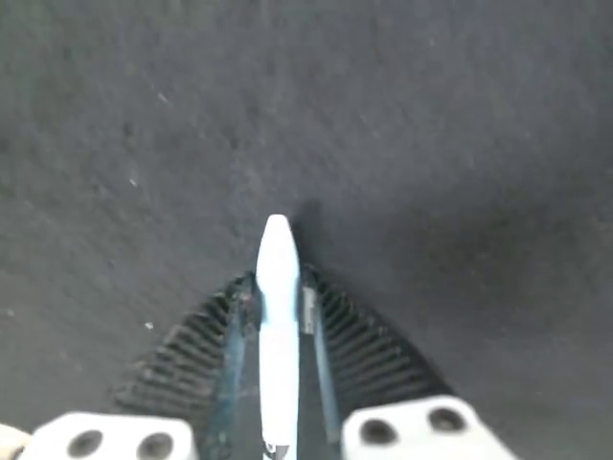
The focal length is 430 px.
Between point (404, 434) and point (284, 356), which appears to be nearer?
point (404, 434)

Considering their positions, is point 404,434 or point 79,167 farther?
point 79,167

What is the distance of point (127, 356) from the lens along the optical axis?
155 millimetres

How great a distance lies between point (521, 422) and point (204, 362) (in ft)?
0.402

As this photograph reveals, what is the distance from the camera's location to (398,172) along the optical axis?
117mm

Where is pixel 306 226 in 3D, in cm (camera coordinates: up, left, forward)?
(0.1, 0.3, 12.6)

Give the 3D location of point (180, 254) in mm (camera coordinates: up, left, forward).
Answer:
(-7, 41, 134)

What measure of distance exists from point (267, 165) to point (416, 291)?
0.060 m

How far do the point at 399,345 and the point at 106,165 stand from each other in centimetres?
9.3

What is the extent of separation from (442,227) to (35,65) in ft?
0.383

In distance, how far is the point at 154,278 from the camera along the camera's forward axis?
138 mm

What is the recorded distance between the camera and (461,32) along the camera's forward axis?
100 mm

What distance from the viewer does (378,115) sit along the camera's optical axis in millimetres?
110

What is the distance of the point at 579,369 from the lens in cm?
14.2

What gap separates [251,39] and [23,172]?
7.8 centimetres

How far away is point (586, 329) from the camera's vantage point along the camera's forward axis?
5.32 inches

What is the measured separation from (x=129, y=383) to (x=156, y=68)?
75mm

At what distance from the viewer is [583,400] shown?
148 mm

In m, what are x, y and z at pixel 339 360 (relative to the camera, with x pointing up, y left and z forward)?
(-0.029, -0.005, 0.095)

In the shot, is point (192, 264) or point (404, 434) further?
point (192, 264)

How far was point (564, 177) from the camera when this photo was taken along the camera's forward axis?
114mm
